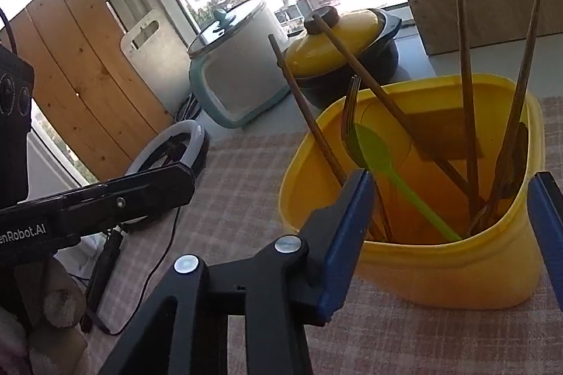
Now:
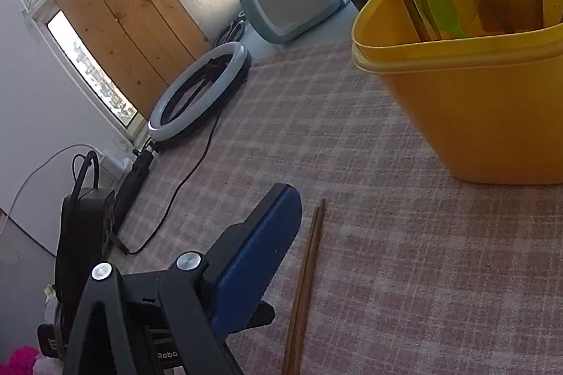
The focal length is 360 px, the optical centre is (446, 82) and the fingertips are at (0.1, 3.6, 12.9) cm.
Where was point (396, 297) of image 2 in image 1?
out of view
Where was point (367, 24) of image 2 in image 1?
[294, 185]
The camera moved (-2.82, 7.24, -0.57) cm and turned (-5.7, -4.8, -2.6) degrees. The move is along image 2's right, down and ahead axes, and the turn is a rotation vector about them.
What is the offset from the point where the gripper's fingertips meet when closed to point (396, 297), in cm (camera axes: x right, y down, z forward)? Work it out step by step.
Same point in image 1: out of view, so can't triangulate
Depth ~ 21.7 cm
Right of the camera ~ -3.5 cm
Down from the camera ~ 15.0 cm
From the fingertips = (right, down, depth) - fingertips = (-3.5, 15.0, 21.7) - (0.1, 3.6, 12.9) = (-3.6, 11.4, 8.8) cm
Between the fingers? no
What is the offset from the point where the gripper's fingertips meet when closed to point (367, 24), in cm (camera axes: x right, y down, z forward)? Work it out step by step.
Same point in image 1: (294, 185)
Lens distortion: too large to triangulate
Depth ~ 21.4 cm
Right of the camera = (x - centre x) * depth / focal length = (367 - 446) * 21.4 / 360 = -4.7 cm
Down from the camera = (y - centre y) * depth / focal length = (24 - 82) * 21.4 / 360 = -3.4 cm
From the fingertips = (right, down, depth) - fingertips = (-4.7, -3.4, 21.4) - (0.1, 3.6, 12.9) = (-4.8, -7.0, 8.5) cm
Between the fingers? no
